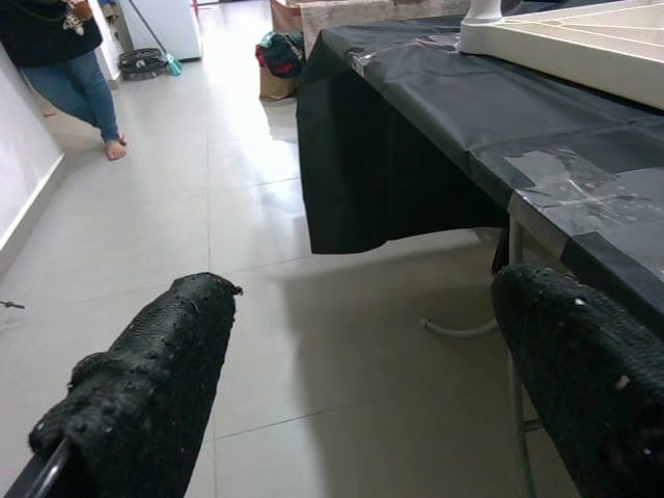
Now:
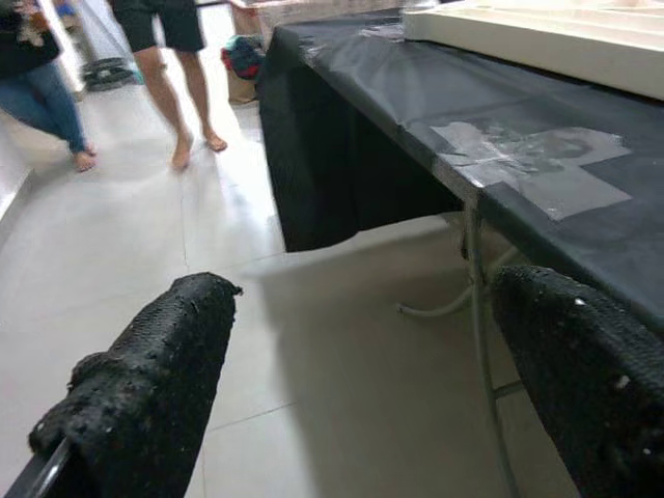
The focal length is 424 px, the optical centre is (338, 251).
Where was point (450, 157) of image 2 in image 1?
[530, 195]
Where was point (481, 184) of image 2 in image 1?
[571, 232]
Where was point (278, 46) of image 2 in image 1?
[323, 49]
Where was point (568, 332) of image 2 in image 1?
on the gripper
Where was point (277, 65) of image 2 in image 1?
[320, 69]
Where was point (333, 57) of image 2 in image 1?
[386, 67]
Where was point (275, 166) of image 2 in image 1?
[309, 171]
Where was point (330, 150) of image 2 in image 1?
[367, 159]
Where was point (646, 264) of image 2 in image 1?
out of view
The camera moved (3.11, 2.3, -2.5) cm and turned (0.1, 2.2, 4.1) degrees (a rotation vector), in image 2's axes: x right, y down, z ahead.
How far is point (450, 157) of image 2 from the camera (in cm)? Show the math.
In image 1: (530, 195)
Lens distortion: small
Without the rotation = (530, 195) rotated by (-0.1, -2.2, -4.1) degrees = (506, 184)
Parallax in x = 506 − 450 = 56 px
Pixels from centre = 506 − 338 = 168 px
Depth = (focal length × move right − pixels from centre × move ahead) / parallax = (424 × 3.11 − 168 × (-2.5)) / 56 = (1318.64 − (-420)) / 56 = 1738.64 / 56 = 31.0 cm
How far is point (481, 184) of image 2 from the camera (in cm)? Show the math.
In image 1: (571, 232)
Lens distortion: small
Without the rotation = (571, 232) rotated by (-0.1, -2.2, -4.1) degrees = (548, 217)
Parallax in x = 548 − 481 = 67 px
Pixels from centre = 548 − 338 = 210 px
Depth = (focal length × move right − pixels from centre × move ahead) / parallax = (424 × 3.11 − 210 × (-2.5)) / 67 = (1318.64 − (-525)) / 67 = 1843.64 / 67 = 27.5 cm
